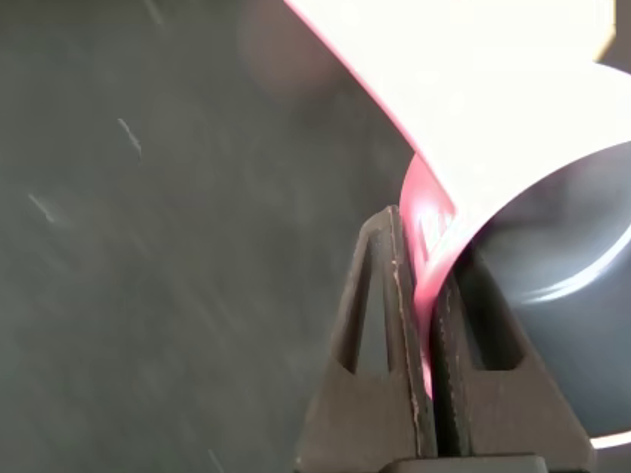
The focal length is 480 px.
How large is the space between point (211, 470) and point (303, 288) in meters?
0.087

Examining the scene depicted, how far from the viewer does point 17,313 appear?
0.655 ft

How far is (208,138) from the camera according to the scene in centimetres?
20.5

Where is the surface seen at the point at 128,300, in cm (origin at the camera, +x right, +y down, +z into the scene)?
(-7.5, 2.6, 20.4)

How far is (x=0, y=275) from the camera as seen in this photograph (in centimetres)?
19.9

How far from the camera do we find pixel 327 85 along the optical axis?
0.209 m

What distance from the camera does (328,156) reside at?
21.1 cm

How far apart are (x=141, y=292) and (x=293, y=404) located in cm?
8.0

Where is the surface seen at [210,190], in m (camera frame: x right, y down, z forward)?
(-0.043, -0.019, 0.206)

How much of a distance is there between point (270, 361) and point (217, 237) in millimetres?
58

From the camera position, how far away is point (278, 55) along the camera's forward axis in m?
0.207

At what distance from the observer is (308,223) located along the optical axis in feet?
0.692

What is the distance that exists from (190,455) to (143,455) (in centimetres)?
1.9

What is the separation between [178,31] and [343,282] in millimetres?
124

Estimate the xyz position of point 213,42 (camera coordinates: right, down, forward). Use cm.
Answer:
(-4.1, -8.0, 20.4)

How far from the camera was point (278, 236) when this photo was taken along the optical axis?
0.688 ft

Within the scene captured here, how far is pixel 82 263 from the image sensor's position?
0.202 metres

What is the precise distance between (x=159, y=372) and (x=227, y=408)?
32 millimetres
